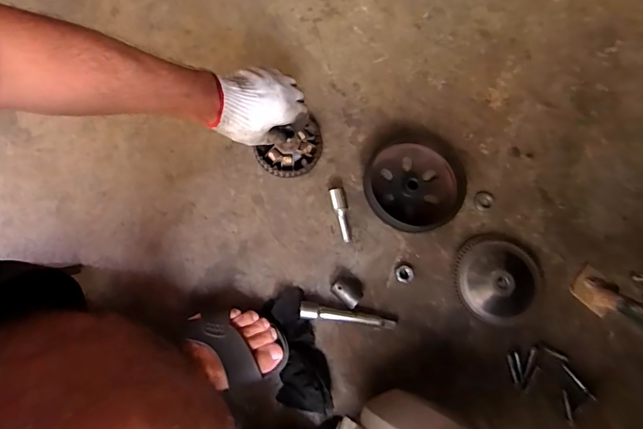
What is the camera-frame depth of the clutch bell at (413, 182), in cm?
60.5
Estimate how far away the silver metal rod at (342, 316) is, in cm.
56.3
